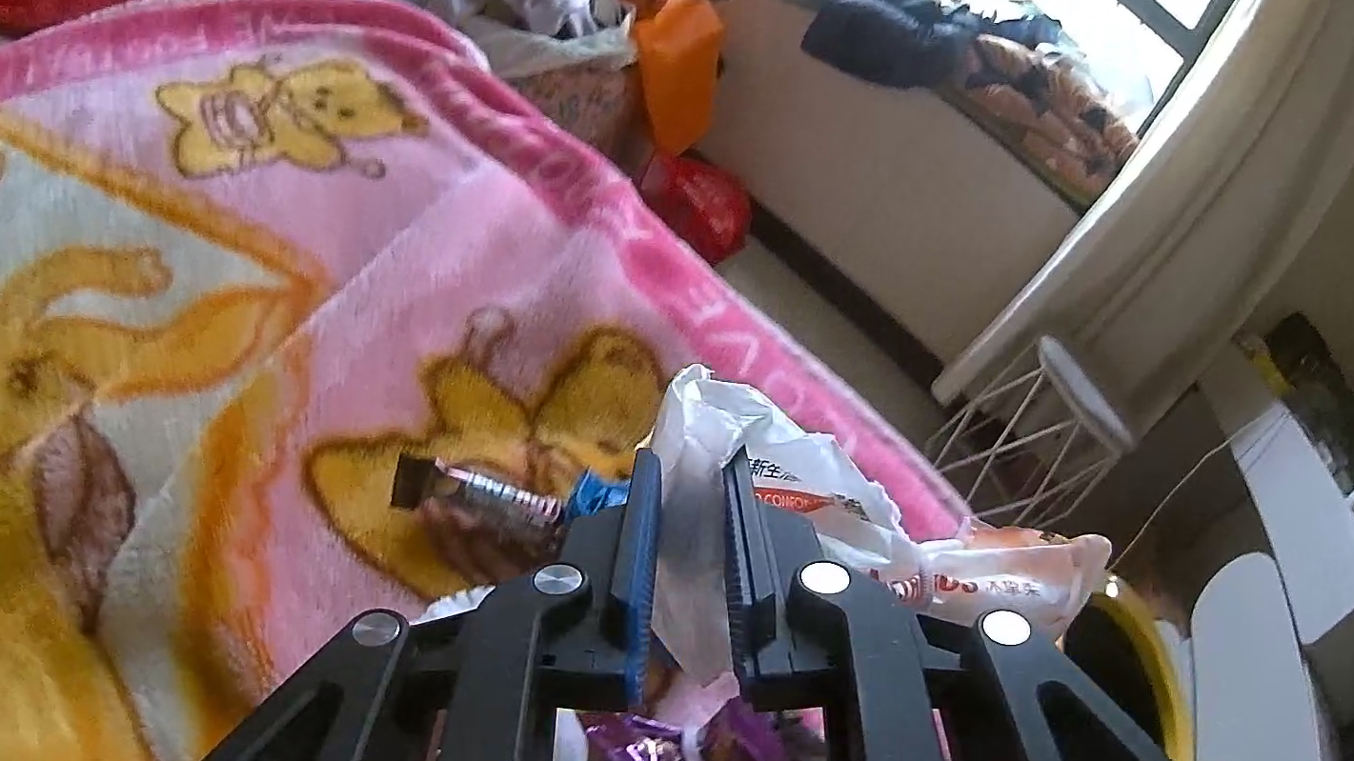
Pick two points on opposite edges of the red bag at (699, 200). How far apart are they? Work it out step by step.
True span ≈ 32.0 cm
Endpoints: (653, 157), (744, 241)
Span in the image = √((744 − 653)² + (241 − 157)²) = 124 px
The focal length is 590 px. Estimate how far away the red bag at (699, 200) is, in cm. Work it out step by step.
Depth = focal length × true span / span in the image = 590 × 32.0 / 124 = 152.3 cm
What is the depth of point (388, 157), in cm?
35.4
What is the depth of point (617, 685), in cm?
6.5
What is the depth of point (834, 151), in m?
1.472
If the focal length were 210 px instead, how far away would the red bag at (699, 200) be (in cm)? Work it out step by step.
Depth = focal length × true span / span in the image = 210 × 32.0 / 124 = 54.2 cm
